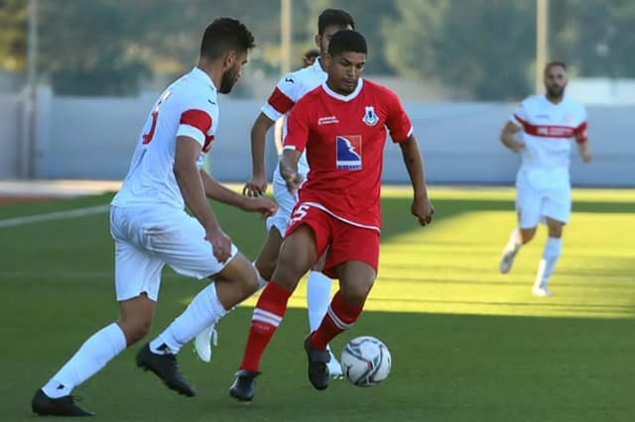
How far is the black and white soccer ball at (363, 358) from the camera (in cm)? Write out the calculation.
Endpoints: (340, 360), (391, 360)
Actual size ≈ 28.0 cm
Apparent size = 391 − 340 = 51 px
Focal length ≈ 3180 px
Depth = focal length × actual size ÷ apparent size = 3180 × 28.0 ÷ 51 = 1745.9 cm
